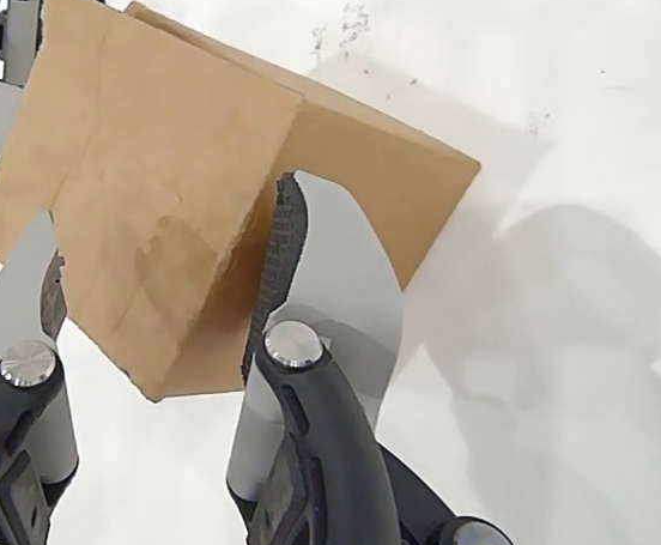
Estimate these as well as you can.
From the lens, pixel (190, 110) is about 12.6 cm away.
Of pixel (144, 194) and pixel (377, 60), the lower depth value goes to pixel (144, 194).
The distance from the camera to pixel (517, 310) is 17.8 cm.
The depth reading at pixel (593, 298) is 16.6 cm.
